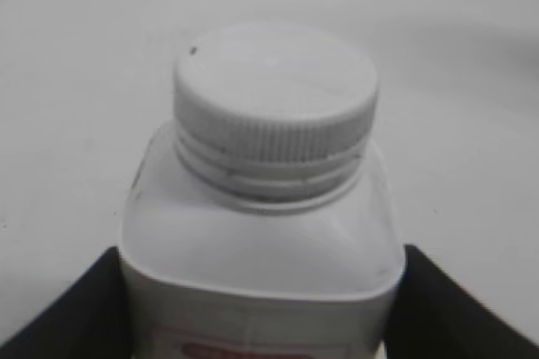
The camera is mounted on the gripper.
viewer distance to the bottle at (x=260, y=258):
98 mm
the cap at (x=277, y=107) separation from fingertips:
46 mm
